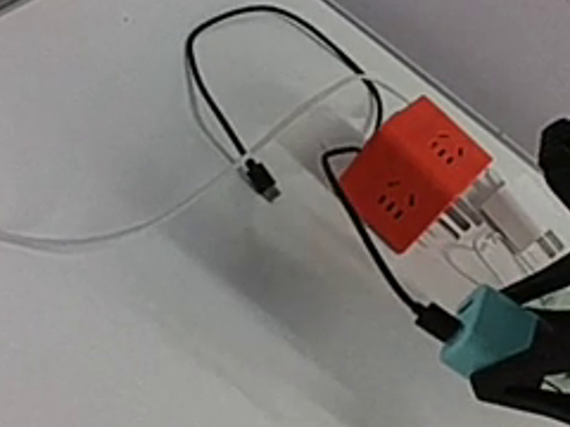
Standing equally far from each, which of the red-orange cube socket or the teal plug would call for the longer focal length to fill the shot? Answer: the teal plug
Is there more horizontal room between the teal plug and the right edge of the photo than between it and the left edge? Answer: no
To push the teal plug off the nearer of the photo's left and right edges, which side of it do I poke, right or left? Answer: left
If the red-orange cube socket had to be moved to sit on the centre marker, should it go left or right? Answer: left
Photographed from the same distance, which would take up more pixels in the image, the red-orange cube socket or the teal plug? Answer: the red-orange cube socket
Splitting the photo down the middle, which half would be safe to throw away if the red-orange cube socket is needed, right or left? Answer: left
